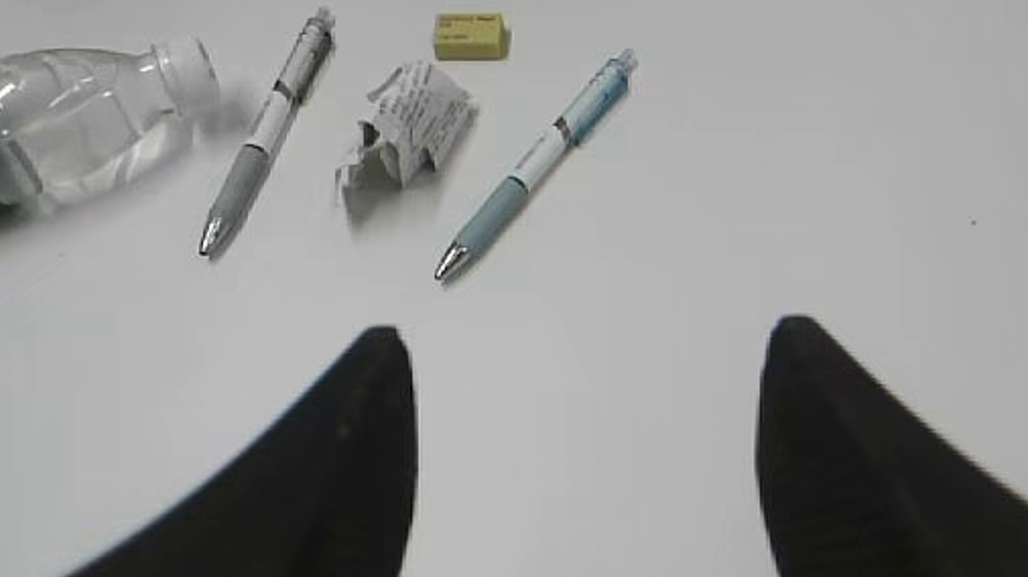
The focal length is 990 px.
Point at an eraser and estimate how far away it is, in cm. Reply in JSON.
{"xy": [462, 35], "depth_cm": 46.9}
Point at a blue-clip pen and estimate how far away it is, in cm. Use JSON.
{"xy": [606, 86], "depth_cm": 44.7}
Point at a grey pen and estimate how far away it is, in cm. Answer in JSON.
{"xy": [244, 177], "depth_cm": 42.4}
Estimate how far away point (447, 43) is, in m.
0.468
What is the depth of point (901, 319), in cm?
37.6
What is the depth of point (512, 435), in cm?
35.6
